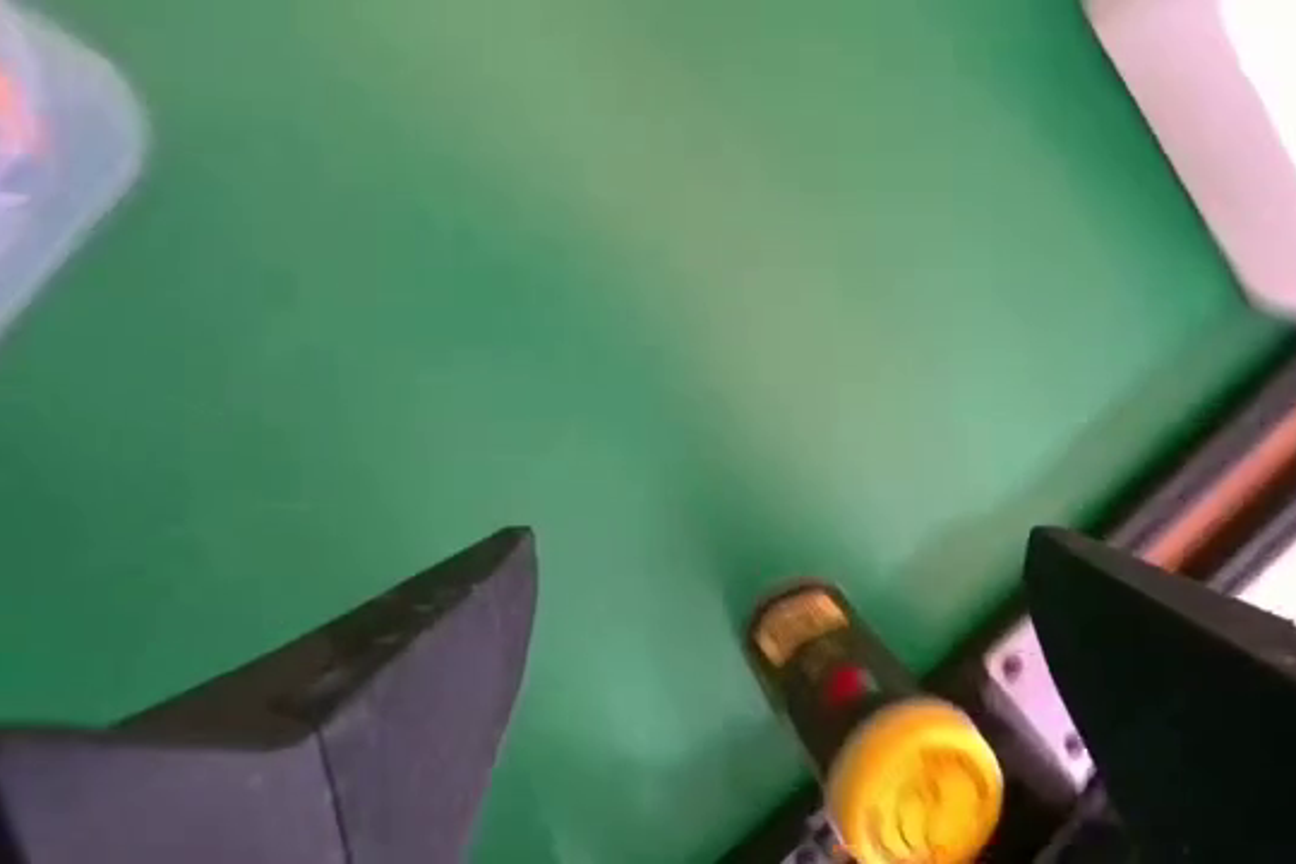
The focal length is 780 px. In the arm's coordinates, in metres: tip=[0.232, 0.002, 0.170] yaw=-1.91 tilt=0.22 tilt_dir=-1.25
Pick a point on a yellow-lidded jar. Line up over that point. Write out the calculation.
Yellow-lidded jar: pixel (879, 718)
Spot straight below the gripper: (665, 368)
Offset right in the image: about 0.054 m
Offset up in the image: about -0.092 m
Image right, in the arm's axes = (cos(yaw), sin(yaw)) = (cos(-1.91), sin(-1.91)) = (-0.333, -0.943)
Image up, in the arm's axes = (-sin(yaw), cos(yaw)) = (0.943, -0.333)
Move = offset right * image right + offset up * image up = 0.054 * (-0.333, -0.943) + (-0.092) * (0.943, -0.333) = (-0.105, -0.020) m
Target = tip + move = (0.232, 0.002) + (-0.105, -0.020) = (0.127, -0.018) m
Length of the move = sqrt((-0.105)^2 + (-0.020)^2) = 0.107 m
Lined up to begin with (within 0.02 m)? 0.107 >= 0.02, so no
